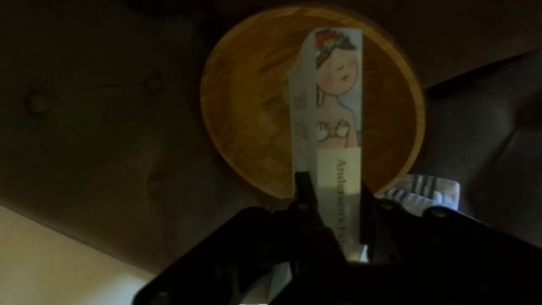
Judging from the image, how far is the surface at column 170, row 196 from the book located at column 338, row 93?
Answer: 34.4 cm
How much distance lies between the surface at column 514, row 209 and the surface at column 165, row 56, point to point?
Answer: 46.2 cm
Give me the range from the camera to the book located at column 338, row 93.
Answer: 14.1 cm
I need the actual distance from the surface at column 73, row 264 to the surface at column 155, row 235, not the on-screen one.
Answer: 9.7 cm
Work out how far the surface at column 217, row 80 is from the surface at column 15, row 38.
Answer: 20.8 cm
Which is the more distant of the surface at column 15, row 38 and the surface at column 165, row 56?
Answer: The surface at column 165, row 56
